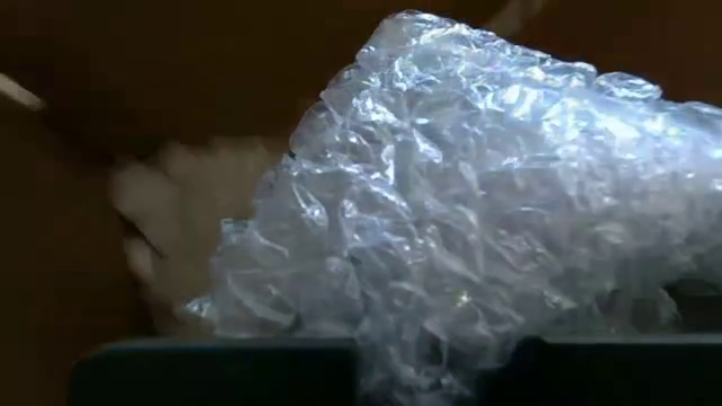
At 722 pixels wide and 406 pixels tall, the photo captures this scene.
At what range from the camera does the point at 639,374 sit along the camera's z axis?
0.036 meters

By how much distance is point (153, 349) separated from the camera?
0.111 feet

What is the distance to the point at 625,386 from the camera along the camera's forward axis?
37 millimetres

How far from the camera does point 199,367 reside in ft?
0.113

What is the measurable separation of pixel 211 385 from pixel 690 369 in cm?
4.7

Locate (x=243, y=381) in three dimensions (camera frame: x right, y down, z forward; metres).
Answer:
(-0.011, 0.017, 0.035)

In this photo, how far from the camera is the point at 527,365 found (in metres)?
0.037

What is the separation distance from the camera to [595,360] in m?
0.035

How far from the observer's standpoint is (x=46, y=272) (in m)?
0.177

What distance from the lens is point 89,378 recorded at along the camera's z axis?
0.035m

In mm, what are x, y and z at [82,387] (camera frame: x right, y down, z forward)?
(-27, 18, 35)

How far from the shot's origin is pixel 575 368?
0.036 metres

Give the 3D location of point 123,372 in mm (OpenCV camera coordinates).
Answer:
(-23, 16, 35)

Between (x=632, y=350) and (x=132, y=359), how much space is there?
4.8cm
